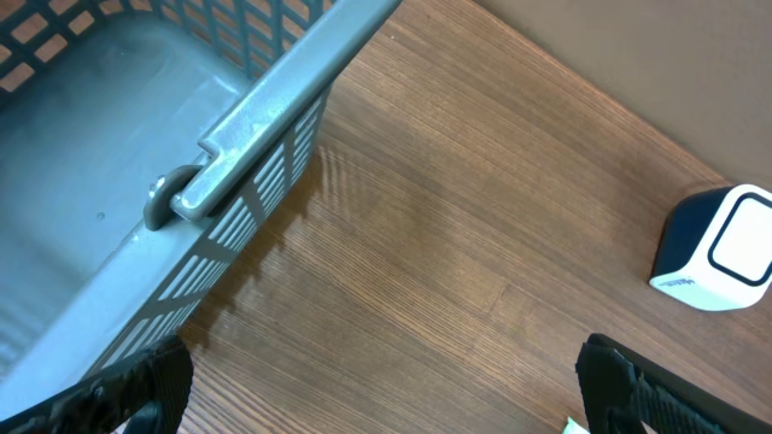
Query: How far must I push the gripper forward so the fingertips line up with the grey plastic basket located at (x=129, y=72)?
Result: 313 millimetres
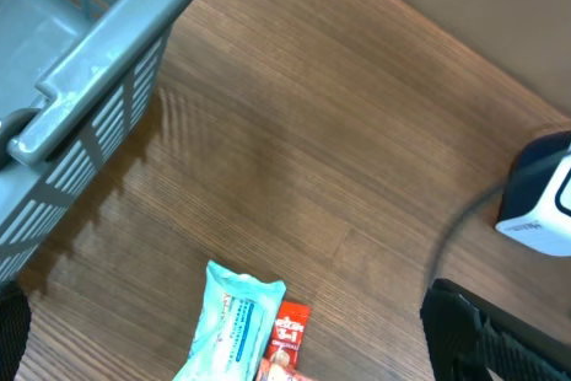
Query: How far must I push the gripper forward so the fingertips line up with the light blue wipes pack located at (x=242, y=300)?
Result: 205 millimetres
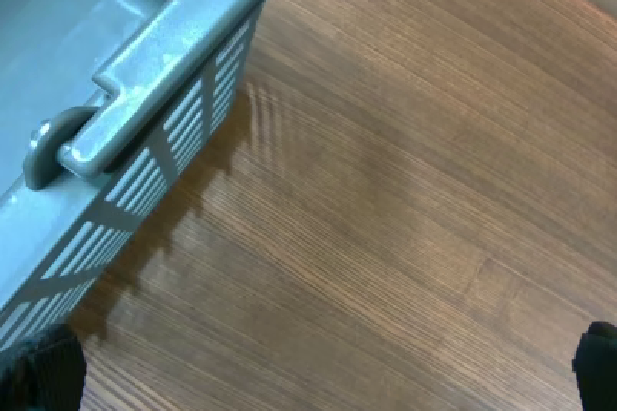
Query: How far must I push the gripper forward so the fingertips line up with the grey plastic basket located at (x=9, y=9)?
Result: 305 millimetres
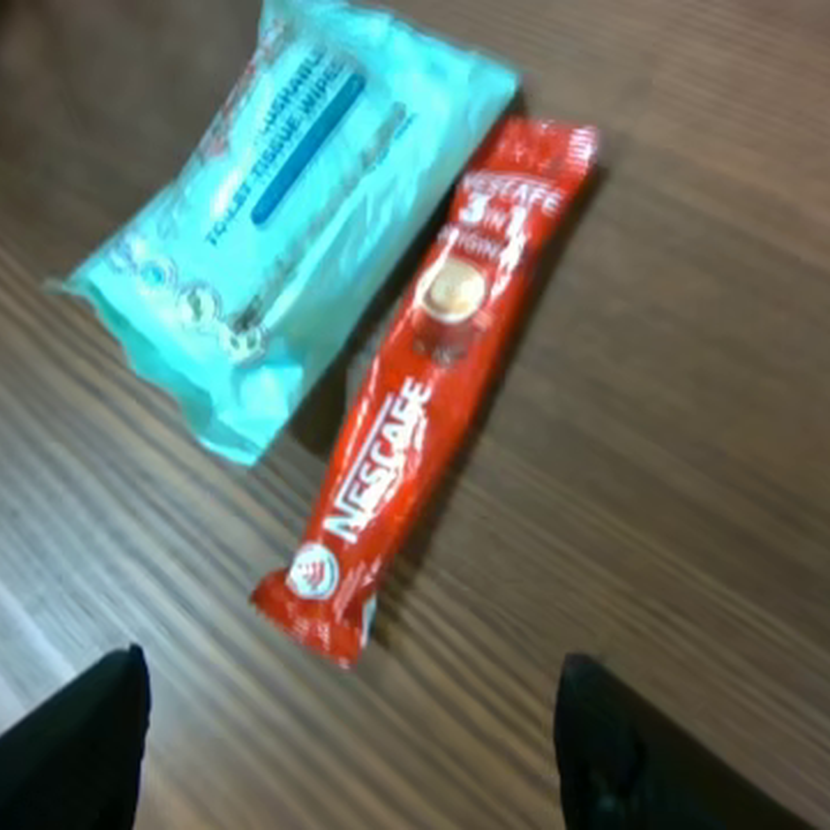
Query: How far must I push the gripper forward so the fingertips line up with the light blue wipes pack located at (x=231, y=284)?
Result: 120 millimetres
